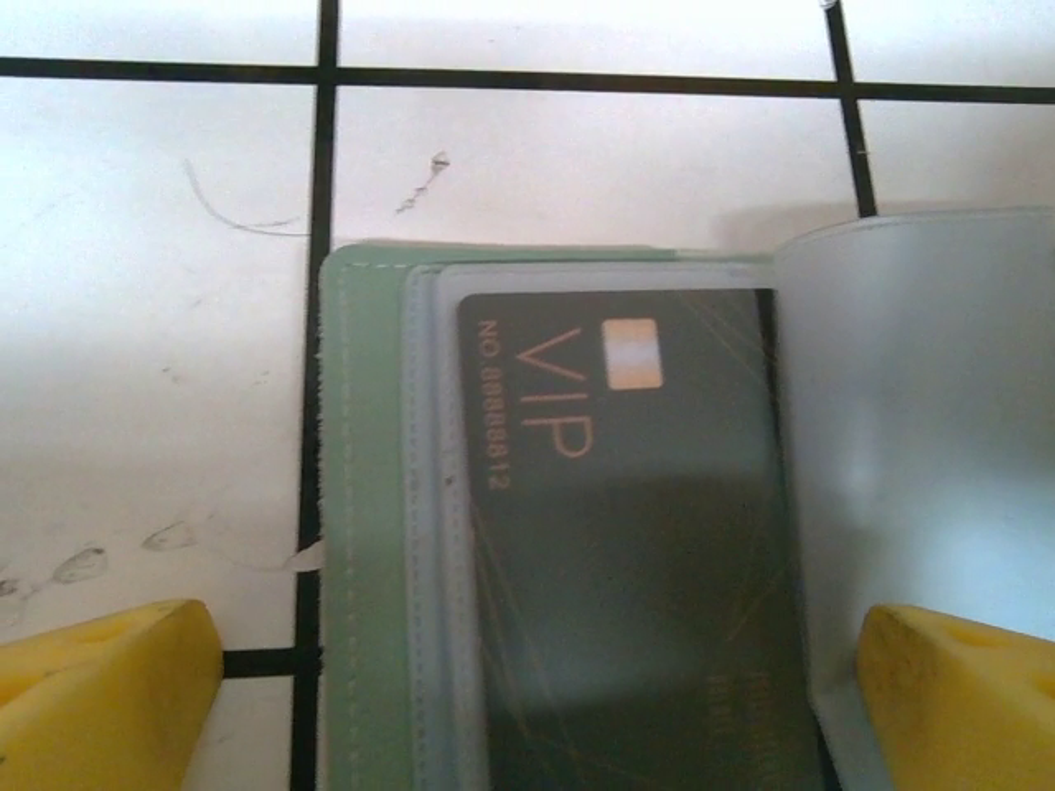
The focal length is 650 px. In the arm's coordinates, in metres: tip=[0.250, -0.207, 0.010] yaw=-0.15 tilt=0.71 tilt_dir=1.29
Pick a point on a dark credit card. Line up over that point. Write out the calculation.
Dark credit card: pixel (635, 561)
Going straight down, the gripper lands at: (534, 636)
Gap right in the picture ≈ 0.013 m
Gap up in the picture ≈ 0.011 m
Picture right, in the arm's axes = (cos(yaw), sin(yaw)) = (cos(-0.15), sin(-0.15)) = (0.989, -0.149)
Picture up, in the arm's axes = (-sin(yaw), cos(yaw)) = (0.149, 0.989)
Move = gap right · picture right + gap up · picture up = 0.013 · (0.989, -0.149) + 0.011 · (0.149, 0.989) = (0.014, 0.009) m
Goal = tip + move = (0.250, -0.207) + (0.014, 0.009) = (0.264, -0.198) m
Length of the move = √(0.014² + 0.009²) = 0.017 m
Lined up before the move (within 0.02 m)? 0.017 < 0.02, so yes
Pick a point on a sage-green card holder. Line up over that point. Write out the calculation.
Sage-green card holder: pixel (366, 544)
Going straight down, the gripper lands at: (534, 636)
Gap right in the picture ≈ -0.024 m
Gap up in the picture ≈ 0.014 m
Picture right, in the arm's axes = (cos(yaw), sin(yaw)) = (cos(-0.15), sin(-0.15)) = (0.989, -0.149)
Picture up, in the arm's axes = (-sin(yaw), cos(yaw)) = (0.149, 0.989)
Move = gap right · picture right + gap up · picture up = -0.024 · (0.989, -0.149) + 0.014 · (0.149, 0.989) = (-0.022, 0.017) m
Goal = tip + move = (0.250, -0.207) + (-0.022, 0.017) = (0.228, -0.190) m
Length of the move = √((-0.022)² + 0.017²) = 0.028 m
Lined up before the move (within 0.02 m)? 0.028 ≥ 0.02, so no
